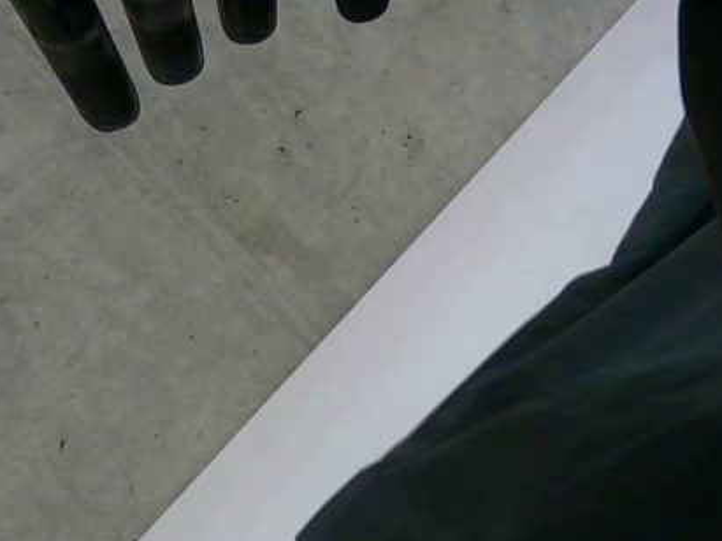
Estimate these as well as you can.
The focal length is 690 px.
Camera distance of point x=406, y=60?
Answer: 27.6 inches
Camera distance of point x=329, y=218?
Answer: 25.9 inches
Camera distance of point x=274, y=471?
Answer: 19.0 inches
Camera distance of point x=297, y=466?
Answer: 18.1 inches
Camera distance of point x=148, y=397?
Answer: 22.8 inches
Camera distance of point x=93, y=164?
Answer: 22.5 inches
